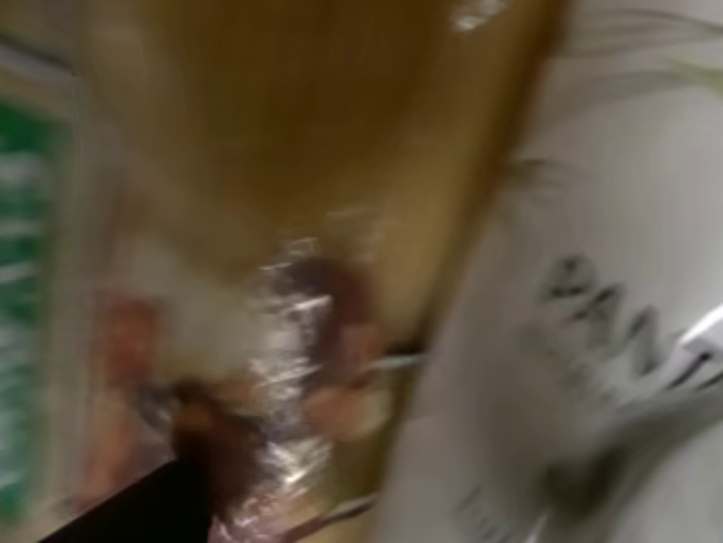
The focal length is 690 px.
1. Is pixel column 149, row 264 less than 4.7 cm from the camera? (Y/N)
N
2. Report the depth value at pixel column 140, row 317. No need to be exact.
9 cm
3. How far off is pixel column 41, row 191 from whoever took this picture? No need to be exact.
9 cm
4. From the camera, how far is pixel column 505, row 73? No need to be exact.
7 cm
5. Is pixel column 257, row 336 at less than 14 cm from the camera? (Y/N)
Y
